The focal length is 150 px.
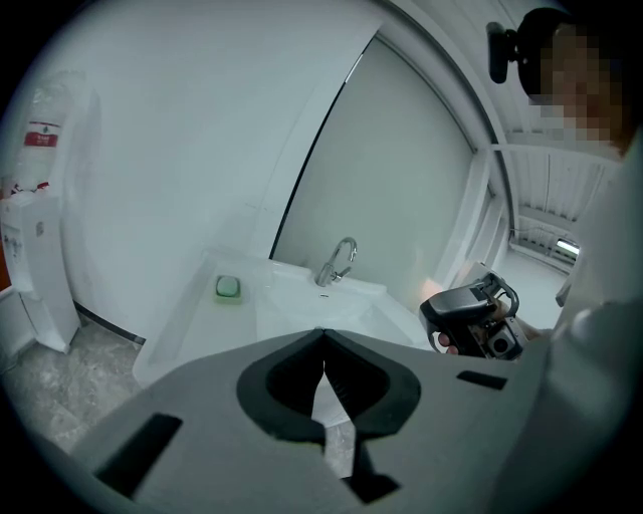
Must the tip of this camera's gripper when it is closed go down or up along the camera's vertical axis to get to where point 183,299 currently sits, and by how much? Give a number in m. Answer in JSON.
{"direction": "down", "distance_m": 0.050}

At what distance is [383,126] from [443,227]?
1079 millimetres

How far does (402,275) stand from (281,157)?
1.235m

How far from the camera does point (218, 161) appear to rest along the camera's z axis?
0.435m

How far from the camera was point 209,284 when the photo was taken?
38.6cm

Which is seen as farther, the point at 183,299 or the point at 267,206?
the point at 267,206

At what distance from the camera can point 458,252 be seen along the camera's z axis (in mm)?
1197

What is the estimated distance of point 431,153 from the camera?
0.892 metres

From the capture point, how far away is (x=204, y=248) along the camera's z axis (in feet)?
1.708

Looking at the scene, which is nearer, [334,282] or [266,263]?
[266,263]

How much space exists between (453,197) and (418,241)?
25.72 inches

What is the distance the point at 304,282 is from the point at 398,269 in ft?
2.829

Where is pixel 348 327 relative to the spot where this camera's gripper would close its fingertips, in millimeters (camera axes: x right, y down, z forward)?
(124, 295, 581)

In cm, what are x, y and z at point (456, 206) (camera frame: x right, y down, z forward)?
(138.6, -51.3, 120.6)

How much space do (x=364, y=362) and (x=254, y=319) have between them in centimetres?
37.6

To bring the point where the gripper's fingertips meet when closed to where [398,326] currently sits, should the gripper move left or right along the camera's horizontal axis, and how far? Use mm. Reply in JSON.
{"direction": "right", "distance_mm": 352}

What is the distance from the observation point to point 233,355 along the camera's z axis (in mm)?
65

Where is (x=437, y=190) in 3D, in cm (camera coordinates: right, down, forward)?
(98.2, -55.9, 103.6)

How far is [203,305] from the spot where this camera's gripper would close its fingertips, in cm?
36.3

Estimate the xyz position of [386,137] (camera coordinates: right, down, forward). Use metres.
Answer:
(0.399, -0.732, 0.746)

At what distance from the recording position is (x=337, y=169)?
28.90 inches

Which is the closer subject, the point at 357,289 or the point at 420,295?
the point at 357,289

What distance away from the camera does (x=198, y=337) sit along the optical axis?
227 millimetres

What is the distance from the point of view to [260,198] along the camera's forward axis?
536 mm

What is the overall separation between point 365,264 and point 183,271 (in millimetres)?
1024

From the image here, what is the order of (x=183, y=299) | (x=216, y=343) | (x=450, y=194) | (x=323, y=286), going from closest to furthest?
(x=216, y=343)
(x=183, y=299)
(x=323, y=286)
(x=450, y=194)

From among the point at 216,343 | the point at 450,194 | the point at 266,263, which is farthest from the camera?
the point at 450,194
